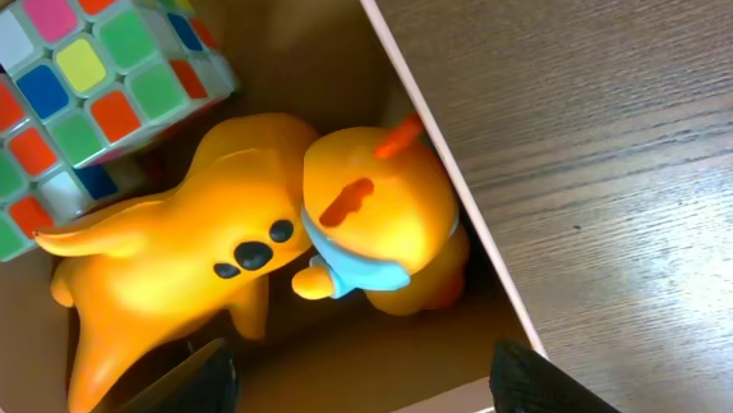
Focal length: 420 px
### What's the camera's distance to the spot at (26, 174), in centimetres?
15.8 centimetres

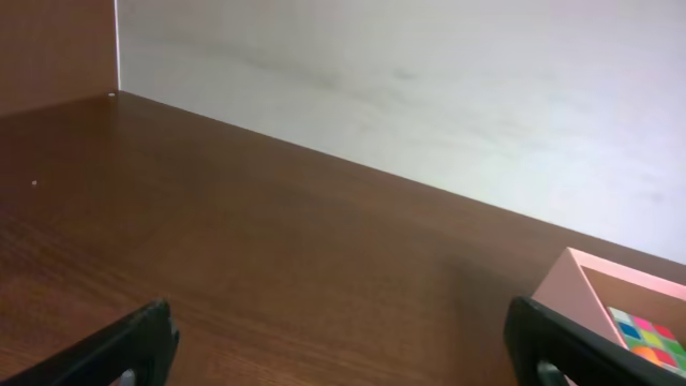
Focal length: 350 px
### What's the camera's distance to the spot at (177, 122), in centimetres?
60.2 centimetres

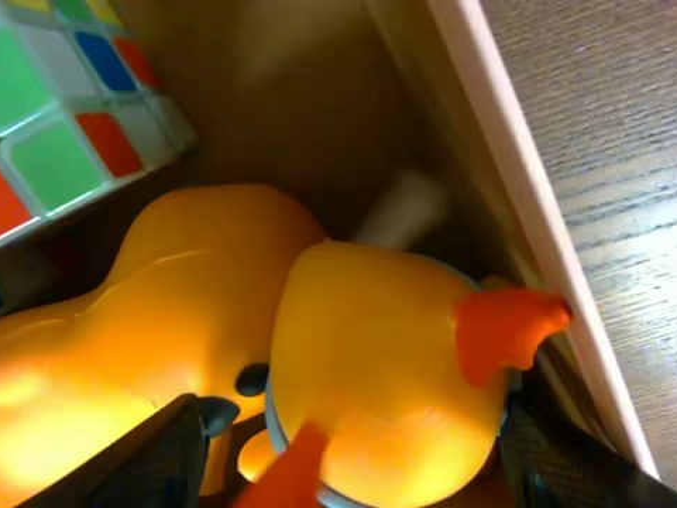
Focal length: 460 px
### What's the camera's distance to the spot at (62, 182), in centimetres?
10.3 centimetres

